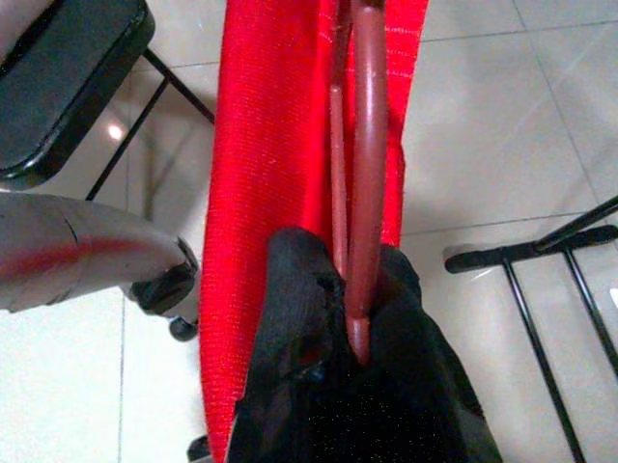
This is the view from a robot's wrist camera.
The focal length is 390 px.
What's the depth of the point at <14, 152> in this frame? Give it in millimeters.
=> 547 millimeters.
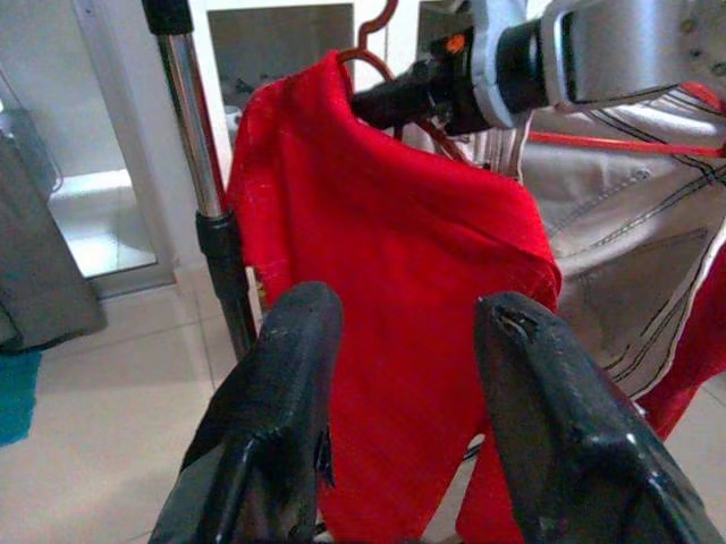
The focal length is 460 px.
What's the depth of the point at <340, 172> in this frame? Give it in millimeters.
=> 366 millimeters.
